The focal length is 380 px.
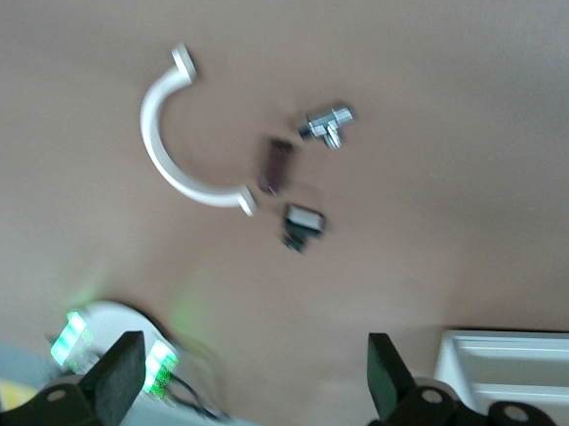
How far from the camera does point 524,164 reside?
1.366 feet

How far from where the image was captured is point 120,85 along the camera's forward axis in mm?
426

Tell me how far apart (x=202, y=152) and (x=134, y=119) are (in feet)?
0.292

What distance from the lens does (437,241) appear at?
0.487 metres

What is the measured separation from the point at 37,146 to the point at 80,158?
2.29 inches

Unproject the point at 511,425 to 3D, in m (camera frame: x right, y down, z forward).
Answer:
(0.056, 0.052, 0.093)

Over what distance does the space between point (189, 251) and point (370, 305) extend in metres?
0.279

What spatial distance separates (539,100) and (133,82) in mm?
430

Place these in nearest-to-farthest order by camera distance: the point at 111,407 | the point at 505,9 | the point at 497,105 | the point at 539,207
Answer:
the point at 111,407 → the point at 505,9 → the point at 497,105 → the point at 539,207

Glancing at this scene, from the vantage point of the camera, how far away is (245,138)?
44.2 cm

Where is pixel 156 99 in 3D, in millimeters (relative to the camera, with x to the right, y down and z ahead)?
(-141, -125, 414)

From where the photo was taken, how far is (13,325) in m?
0.719

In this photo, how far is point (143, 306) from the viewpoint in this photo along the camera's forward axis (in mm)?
636

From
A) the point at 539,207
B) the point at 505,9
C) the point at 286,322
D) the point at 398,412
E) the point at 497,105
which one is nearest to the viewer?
the point at 398,412

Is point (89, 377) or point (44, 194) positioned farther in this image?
point (44, 194)

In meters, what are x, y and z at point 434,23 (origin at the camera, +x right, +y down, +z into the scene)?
(0.141, -0.178, 0.353)

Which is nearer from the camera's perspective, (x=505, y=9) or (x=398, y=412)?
(x=398, y=412)

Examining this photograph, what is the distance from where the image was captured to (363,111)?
0.407m

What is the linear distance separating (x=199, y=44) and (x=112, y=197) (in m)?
0.249

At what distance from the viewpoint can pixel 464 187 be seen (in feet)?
1.448

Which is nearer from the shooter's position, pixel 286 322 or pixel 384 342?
pixel 384 342

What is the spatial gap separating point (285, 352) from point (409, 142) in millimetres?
419

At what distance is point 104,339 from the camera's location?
59.3 centimetres
